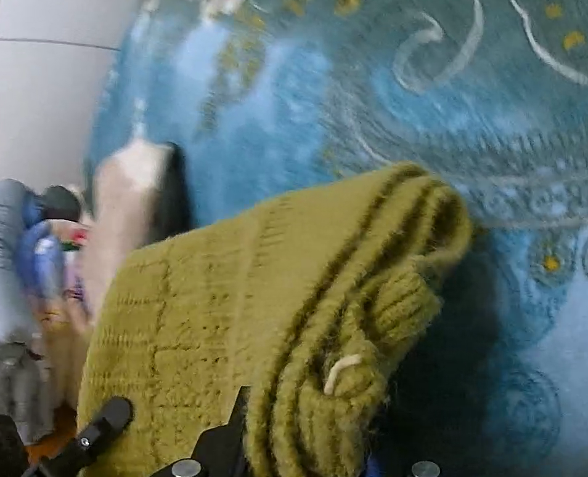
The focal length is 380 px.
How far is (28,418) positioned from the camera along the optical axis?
2.524 feet

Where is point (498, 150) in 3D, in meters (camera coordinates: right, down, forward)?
(0.091, -0.043, 0.150)

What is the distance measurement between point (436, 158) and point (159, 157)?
1.213ft

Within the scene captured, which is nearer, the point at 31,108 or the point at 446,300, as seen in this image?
the point at 446,300

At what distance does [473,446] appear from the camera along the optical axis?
14.5cm

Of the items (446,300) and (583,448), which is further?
(446,300)

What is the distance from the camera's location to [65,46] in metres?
1.186

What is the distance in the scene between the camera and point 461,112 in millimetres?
166

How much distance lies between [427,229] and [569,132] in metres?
0.080

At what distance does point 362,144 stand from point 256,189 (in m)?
0.121

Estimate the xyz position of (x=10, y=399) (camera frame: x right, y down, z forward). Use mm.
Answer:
(-737, 375, 705)

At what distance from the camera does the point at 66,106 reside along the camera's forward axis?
1.329 metres

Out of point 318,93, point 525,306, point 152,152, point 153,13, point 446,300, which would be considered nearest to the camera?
point 525,306

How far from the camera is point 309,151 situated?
26.2 centimetres

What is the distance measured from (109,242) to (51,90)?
1.255 meters

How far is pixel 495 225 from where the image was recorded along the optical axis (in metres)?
0.151

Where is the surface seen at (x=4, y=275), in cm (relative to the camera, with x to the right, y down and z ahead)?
(-70.9, 5.8, 72.6)

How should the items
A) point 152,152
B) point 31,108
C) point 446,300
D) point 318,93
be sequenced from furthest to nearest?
1. point 31,108
2. point 152,152
3. point 318,93
4. point 446,300

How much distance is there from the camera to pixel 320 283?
0.384 feet

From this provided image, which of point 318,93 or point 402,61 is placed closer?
point 402,61

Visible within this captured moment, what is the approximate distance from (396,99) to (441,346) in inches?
5.35

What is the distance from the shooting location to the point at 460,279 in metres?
0.163

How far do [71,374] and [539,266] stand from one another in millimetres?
1098
